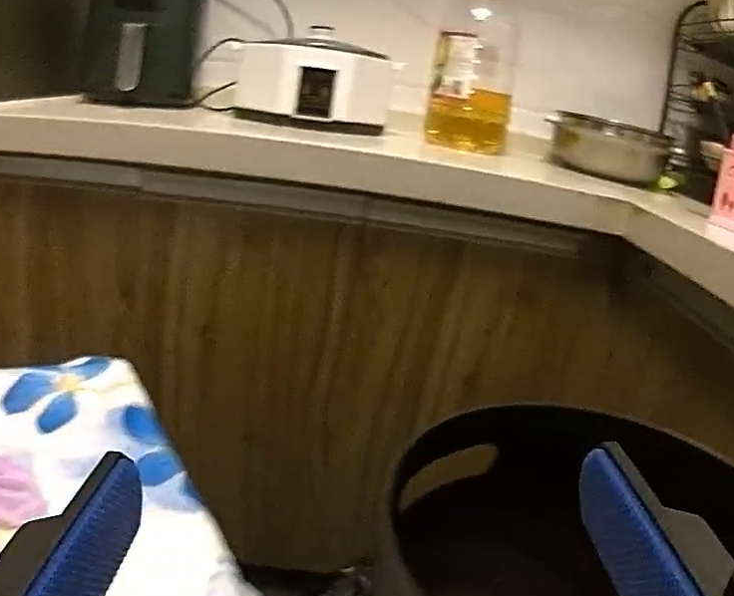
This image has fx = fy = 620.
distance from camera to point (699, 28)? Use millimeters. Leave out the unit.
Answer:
1121
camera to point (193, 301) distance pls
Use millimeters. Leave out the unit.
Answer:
787
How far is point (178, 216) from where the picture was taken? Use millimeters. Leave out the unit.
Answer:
750
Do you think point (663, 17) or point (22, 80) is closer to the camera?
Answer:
point (22, 80)
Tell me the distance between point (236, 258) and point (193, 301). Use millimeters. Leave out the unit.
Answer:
85
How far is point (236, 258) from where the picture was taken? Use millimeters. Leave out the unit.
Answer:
770
